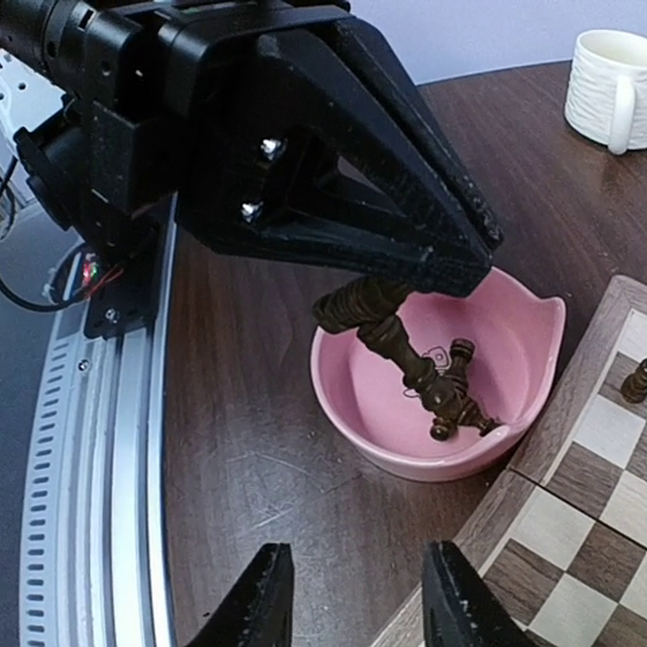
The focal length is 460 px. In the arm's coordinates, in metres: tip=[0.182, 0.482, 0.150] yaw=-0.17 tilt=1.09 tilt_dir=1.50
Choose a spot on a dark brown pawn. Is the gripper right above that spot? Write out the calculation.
Dark brown pawn: pixel (635, 387)
Spot straight below the gripper: (406, 595)
Offset right in the picture ≈ 0.123 m
Offset up in the picture ≈ 0.080 m
Picture right, in the arm's axes = (cos(yaw), sin(yaw)) = (cos(-0.17), sin(-0.17)) = (0.986, -0.169)
Picture up, in the arm's axes = (-sin(yaw), cos(yaw)) = (0.169, 0.986)
Move = offset right × picture right + offset up × picture up = 0.123 × (0.986, -0.169) + 0.080 × (0.169, 0.986) = (0.135, 0.058) m
Target = tip + move = (0.182, 0.482) + (0.135, 0.058) = (0.317, 0.540) m
Length of the move = √(0.135² + 0.058²) = 0.147 m
Lined up (within 0.02 m)? 0.147 ≥ 0.02, so no
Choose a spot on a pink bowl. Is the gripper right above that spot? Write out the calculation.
Pink bowl: pixel (515, 326)
Spot straight below the gripper: (406, 595)
Offset right in the picture ≈ 0.073 m
Offset up in the picture ≈ 0.139 m
Picture right, in the arm's axes = (cos(yaw), sin(yaw)) = (cos(-0.17), sin(-0.17)) = (0.986, -0.169)
Picture up, in the arm's axes = (-sin(yaw), cos(yaw)) = (0.169, 0.986)
Move = offset right × picture right + offset up × picture up = 0.073 × (0.986, -0.169) + 0.139 × (0.169, 0.986) = (0.095, 0.125) m
Target = tip + move = (0.182, 0.482) + (0.095, 0.125) = (0.277, 0.607) m
Length of the move = √(0.095² + 0.125²) = 0.157 m
Lined up (within 0.02 m)? 0.157 ≥ 0.02, so no
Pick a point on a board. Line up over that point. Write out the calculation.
Board: pixel (620, 533)
Spot straight below the gripper: (406, 595)
Offset right in the picture ≈ 0.101 m
Offset up in the picture ≈ 0.013 m
Picture right, in the arm's axes = (cos(yaw), sin(yaw)) = (cos(-0.17), sin(-0.17)) = (0.986, -0.169)
Picture up, in the arm's axes = (-sin(yaw), cos(yaw)) = (0.169, 0.986)
Move = offset right × picture right + offset up × picture up = 0.101 × (0.986, -0.169) + 0.013 × (0.169, 0.986) = (0.102, -0.004) m
Target = tip + move = (0.182, 0.482) + (0.102, -0.004) = (0.284, 0.478) m
Length of the move = √(0.102² + (-0.004)²) = 0.102 m
Lined up before moving (within 0.02 m)? 0.102 ≥ 0.02, so no
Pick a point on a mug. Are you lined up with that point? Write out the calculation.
Mug: pixel (620, 70)
Spot straight below the gripper: (406, 595)
Offset right in the picture ≈ 0.220 m
Offset up in the picture ≈ 0.325 m
Picture right, in the arm's axes = (cos(yaw), sin(yaw)) = (cos(-0.17), sin(-0.17)) = (0.986, -0.169)
Picture up, in the arm's axes = (-sin(yaw), cos(yaw)) = (0.169, 0.986)
Move = offset right × picture right + offset up × picture up = 0.220 × (0.986, -0.169) + 0.325 × (0.169, 0.986) = (0.272, 0.283) m
Target = tip + move = (0.182, 0.482) + (0.272, 0.283) = (0.454, 0.765) m
Length of the move = √(0.272² + 0.283²) = 0.393 m
Lined up (within 0.02 m)? 0.393 ≥ 0.02, so no
